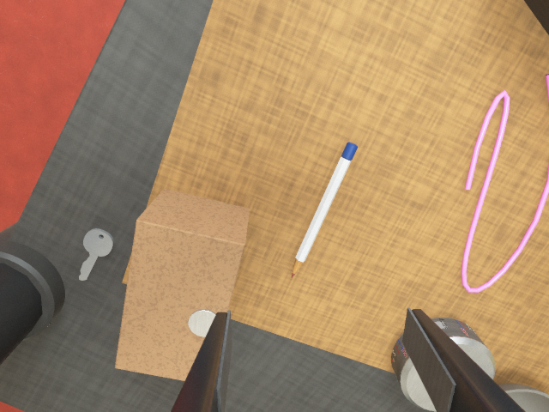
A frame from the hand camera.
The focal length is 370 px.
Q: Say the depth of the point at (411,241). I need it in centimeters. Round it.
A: 32
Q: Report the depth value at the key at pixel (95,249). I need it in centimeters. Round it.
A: 31
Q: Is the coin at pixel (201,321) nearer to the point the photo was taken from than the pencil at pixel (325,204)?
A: Yes.
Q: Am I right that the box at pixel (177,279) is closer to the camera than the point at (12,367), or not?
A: Yes.
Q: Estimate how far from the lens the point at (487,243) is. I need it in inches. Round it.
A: 13
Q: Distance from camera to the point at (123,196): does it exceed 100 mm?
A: Yes.
